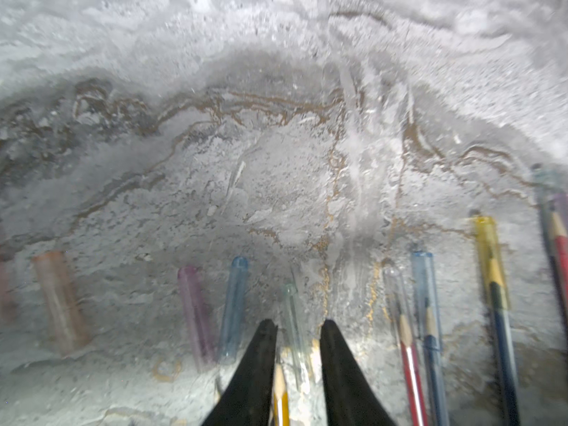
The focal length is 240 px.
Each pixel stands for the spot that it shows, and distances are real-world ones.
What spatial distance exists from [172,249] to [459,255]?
0.15 meters

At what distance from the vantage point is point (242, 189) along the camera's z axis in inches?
5.10

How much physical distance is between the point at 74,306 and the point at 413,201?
0.18m

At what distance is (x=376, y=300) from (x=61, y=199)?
6.70 inches

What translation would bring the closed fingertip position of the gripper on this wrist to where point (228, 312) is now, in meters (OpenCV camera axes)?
(-0.035, 0.001, 0.029)

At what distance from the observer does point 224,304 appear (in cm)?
12.6

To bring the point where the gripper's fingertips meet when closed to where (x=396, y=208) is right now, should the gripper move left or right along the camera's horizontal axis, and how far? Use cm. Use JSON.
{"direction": "right", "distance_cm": 5.7}

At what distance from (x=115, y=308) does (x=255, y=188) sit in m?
0.09

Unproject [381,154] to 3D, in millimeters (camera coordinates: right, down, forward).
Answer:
(56, -32, 131)

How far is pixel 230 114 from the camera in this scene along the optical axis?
0.432 feet

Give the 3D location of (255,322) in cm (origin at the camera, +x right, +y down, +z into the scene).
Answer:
(-1.4, 5.2, 12.6)

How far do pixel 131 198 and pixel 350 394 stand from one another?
0.419 feet

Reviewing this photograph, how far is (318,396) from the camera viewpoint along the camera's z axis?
0.12 metres

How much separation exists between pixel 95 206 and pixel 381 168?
6.02 inches

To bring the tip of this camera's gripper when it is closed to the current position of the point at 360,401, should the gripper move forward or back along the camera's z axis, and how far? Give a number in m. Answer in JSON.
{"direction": "back", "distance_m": 0.038}

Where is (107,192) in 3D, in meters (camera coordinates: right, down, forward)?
(-0.091, -0.010, 0.129)

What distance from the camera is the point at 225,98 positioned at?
13.2cm

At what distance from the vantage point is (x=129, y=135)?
0.430 ft

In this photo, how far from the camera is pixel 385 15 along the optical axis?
0.14 meters

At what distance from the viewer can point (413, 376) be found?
4.88 inches

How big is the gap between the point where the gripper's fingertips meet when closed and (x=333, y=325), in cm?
1.6

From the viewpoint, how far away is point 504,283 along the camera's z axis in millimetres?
121
